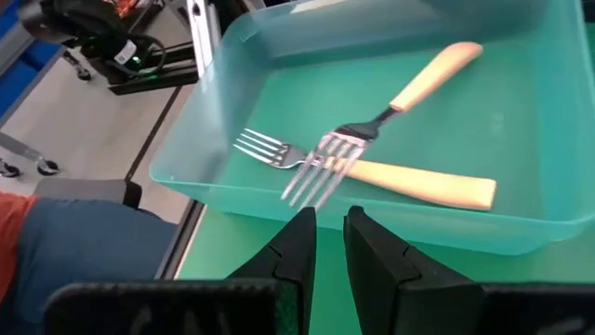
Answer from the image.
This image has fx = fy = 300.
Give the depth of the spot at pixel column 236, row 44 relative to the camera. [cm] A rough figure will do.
28 centimetres
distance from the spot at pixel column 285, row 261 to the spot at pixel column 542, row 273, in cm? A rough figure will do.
16 centimetres
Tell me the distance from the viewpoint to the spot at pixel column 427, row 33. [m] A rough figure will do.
0.24 metres
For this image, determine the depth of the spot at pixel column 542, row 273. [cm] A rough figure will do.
15 centimetres
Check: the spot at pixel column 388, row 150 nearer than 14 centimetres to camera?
no
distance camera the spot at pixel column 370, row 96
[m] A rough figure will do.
0.25 metres
